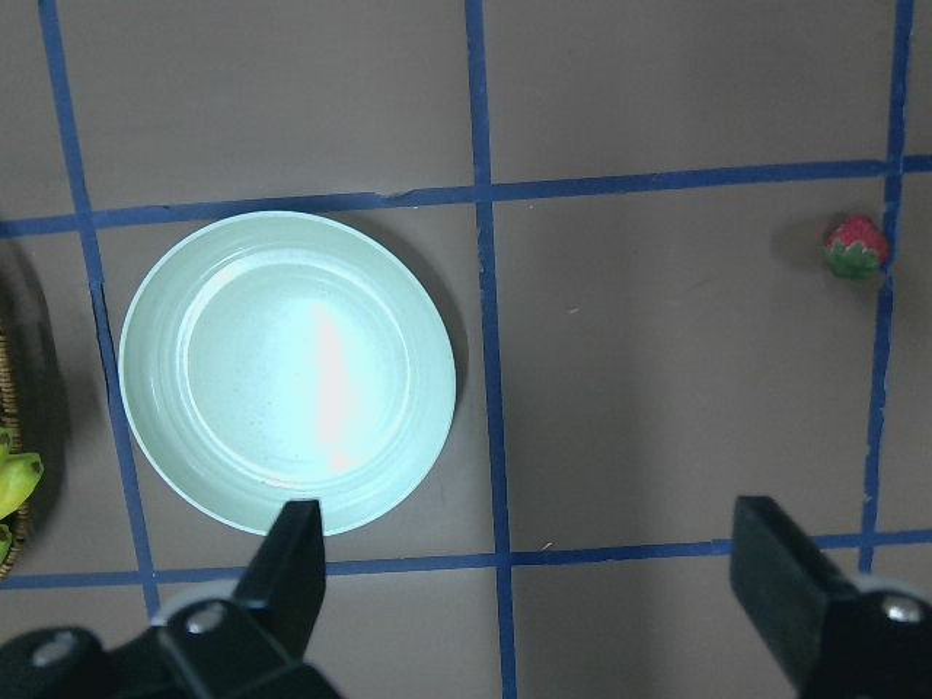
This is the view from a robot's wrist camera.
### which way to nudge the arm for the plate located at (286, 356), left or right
Left.

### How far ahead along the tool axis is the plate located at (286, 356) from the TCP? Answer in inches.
Around 10.1 in.

